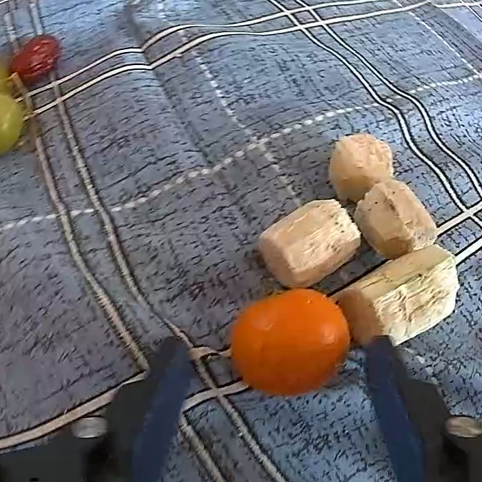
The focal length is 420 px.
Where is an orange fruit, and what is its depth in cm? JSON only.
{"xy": [291, 342], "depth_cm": 11.1}
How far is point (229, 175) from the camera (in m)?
0.168
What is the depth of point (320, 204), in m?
0.145
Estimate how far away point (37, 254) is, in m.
0.128
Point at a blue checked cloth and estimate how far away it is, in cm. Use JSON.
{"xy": [229, 61], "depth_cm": 19.5}
